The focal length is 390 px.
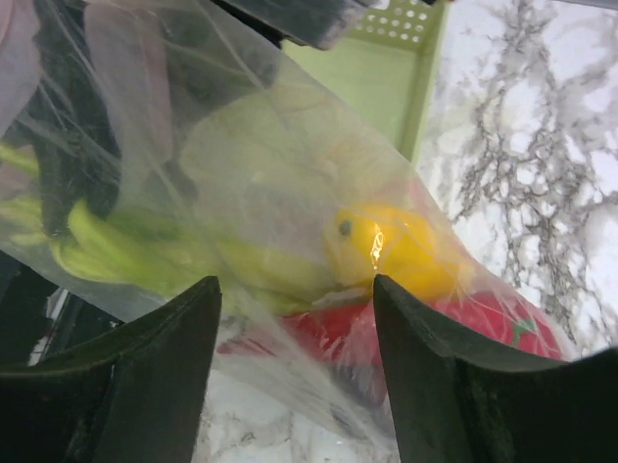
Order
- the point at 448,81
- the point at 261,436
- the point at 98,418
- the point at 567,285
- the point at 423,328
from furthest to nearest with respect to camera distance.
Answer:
the point at 448,81, the point at 567,285, the point at 261,436, the point at 423,328, the point at 98,418

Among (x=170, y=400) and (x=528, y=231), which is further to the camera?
(x=528, y=231)

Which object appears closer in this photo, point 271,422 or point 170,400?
point 170,400

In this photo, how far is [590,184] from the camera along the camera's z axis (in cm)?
43.2

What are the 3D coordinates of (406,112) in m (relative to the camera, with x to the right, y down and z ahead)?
(0.118, -0.144, 0.463)

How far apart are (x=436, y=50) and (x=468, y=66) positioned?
0.334 ft

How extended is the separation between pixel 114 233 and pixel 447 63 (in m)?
0.48

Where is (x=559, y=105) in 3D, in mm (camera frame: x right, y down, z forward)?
(311, -157, 470)

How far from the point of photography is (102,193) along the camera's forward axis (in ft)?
0.49

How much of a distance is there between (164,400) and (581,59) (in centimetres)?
62.1

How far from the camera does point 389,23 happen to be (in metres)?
0.49

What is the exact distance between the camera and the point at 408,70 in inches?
19.11

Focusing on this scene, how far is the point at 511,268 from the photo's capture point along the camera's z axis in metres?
0.40

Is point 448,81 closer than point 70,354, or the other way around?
point 70,354

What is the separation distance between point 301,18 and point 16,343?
423 millimetres

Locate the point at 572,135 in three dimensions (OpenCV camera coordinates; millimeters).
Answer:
(317, -115, 455)

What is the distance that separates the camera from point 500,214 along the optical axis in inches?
16.52

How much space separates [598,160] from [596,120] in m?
0.06

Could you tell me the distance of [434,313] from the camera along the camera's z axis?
0.10 metres

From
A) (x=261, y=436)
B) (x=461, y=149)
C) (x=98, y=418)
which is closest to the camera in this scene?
(x=98, y=418)

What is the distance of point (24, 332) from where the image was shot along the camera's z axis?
0.38 metres

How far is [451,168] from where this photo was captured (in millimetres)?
440

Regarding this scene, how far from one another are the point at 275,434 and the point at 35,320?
0.26 metres
